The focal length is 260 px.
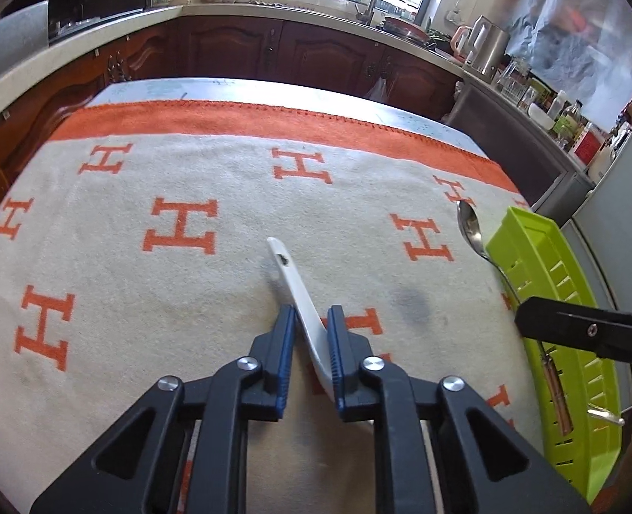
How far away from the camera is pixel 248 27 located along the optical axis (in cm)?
57.8

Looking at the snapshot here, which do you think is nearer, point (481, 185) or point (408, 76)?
point (481, 185)

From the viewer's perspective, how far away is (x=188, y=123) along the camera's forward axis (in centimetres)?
20.9

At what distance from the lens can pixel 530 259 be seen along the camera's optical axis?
15.9 cm

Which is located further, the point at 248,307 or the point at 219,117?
the point at 219,117

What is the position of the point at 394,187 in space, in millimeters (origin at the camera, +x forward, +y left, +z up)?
(222, -70, 61)

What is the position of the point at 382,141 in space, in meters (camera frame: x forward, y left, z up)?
(0.273, -0.077, 0.130)

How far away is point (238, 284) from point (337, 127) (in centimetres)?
21.4

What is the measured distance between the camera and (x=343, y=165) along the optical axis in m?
0.222

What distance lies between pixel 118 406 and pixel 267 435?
0.070 metres

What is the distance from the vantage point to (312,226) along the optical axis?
171mm

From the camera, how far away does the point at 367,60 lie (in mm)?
726

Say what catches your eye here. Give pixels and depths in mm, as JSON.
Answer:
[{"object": "orange-lettered cloth", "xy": [147, 272], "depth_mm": 122}, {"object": "white spoon", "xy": [300, 298], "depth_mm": 126}]

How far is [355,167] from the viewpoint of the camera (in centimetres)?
22.5

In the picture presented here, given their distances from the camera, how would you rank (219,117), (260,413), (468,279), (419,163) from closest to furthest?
(260,413), (468,279), (219,117), (419,163)

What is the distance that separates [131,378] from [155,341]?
2.3 cm

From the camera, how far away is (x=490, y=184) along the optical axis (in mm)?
306

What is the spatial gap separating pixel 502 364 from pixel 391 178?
18.6 centimetres
